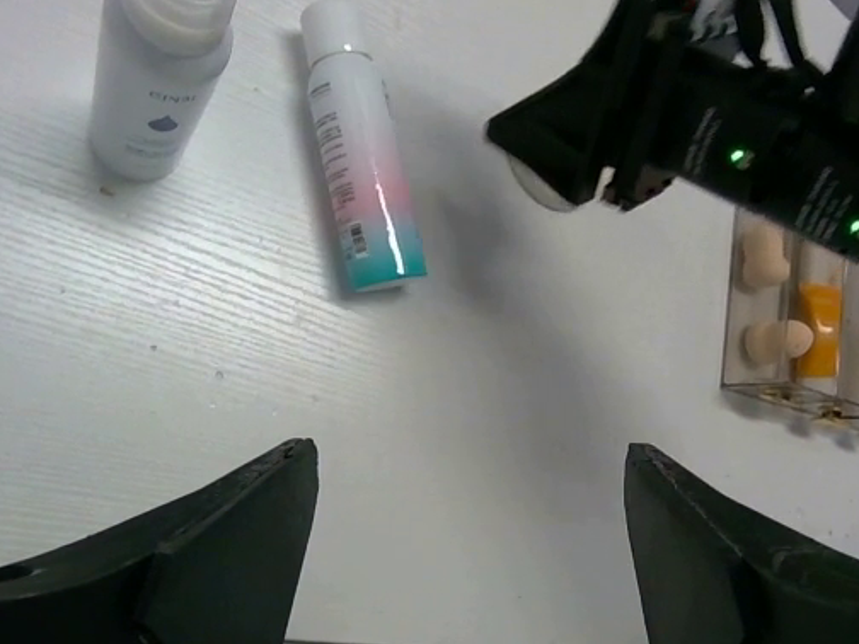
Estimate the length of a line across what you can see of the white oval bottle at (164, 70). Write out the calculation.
Physical span ≈ 4.7 cm
Edges: (98, 62), (218, 77)
Span in pixels = √((218 − 98)² + (77 − 62)²) = 121 px
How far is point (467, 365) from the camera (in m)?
0.441
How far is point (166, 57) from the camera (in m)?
0.232
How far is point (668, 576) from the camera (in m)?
0.110
